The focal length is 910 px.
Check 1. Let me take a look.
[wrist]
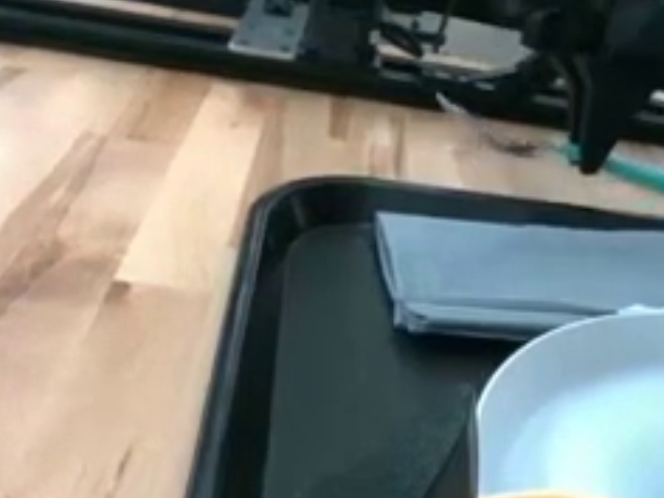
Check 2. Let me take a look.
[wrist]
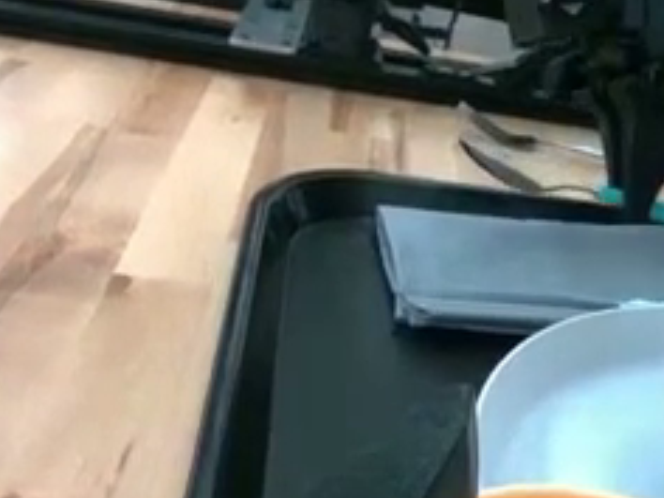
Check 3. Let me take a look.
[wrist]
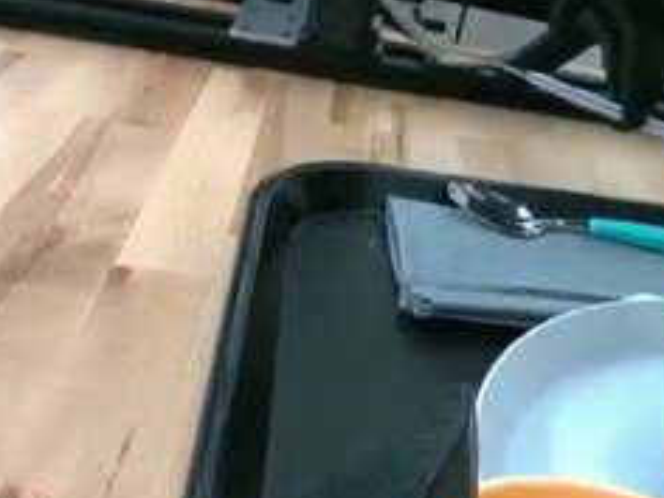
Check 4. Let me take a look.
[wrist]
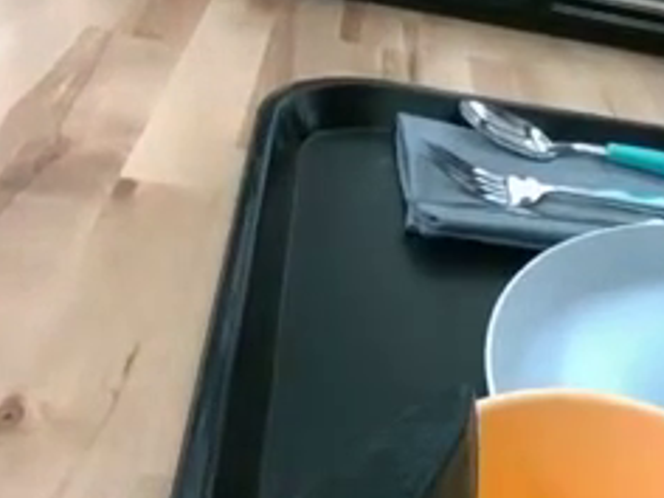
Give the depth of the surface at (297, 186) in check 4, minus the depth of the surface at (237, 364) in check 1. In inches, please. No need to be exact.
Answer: 3 in
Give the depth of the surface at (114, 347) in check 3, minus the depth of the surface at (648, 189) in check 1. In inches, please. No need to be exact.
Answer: -10 in
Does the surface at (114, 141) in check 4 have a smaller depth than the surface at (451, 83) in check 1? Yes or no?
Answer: yes
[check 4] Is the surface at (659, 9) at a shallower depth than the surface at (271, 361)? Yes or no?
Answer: no
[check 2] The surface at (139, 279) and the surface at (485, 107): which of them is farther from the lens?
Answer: the surface at (485, 107)
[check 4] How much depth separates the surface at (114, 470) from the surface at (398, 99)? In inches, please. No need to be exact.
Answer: 9 in
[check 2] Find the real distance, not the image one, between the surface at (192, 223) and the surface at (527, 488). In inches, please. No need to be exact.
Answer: 13 in
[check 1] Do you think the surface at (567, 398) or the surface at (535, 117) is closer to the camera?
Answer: the surface at (567, 398)
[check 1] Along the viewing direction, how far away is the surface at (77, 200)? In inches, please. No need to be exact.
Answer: 21 in
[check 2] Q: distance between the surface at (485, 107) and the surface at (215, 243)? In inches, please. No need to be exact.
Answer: 13 in
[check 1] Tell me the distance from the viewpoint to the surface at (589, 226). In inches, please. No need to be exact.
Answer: 21 in
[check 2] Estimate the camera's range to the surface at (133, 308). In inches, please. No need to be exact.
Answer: 17 in
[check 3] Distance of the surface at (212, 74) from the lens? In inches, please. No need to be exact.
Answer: 28 in
